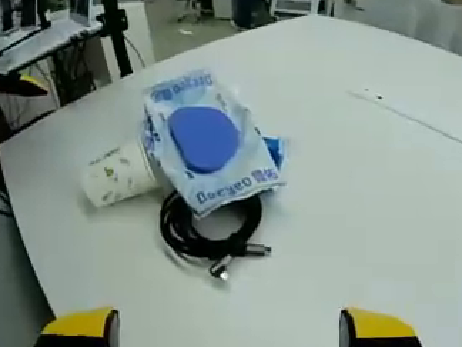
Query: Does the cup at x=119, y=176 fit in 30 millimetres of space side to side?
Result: No.
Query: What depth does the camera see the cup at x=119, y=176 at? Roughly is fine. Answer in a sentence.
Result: It's 318 millimetres away.
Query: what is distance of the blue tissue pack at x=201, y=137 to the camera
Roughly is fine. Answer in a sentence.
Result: The blue tissue pack at x=201, y=137 sits about 351 millimetres away.
